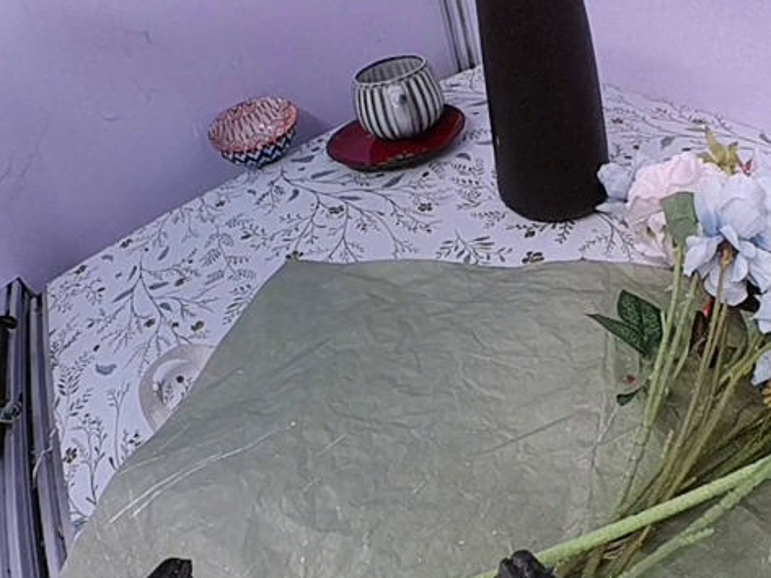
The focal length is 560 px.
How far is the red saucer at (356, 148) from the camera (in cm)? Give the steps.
Real size ≈ 14.9 cm
Opposite edges: (329, 153), (462, 129)
Size in the image = √((462 − 329)² + (153 − 129)²) = 135 px
Depth = focal length × real size ÷ size in the image = 560 × 14.9 ÷ 135 = 61.8 cm
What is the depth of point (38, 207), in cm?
62.8
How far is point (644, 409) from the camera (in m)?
0.242
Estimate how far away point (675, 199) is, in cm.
27.1
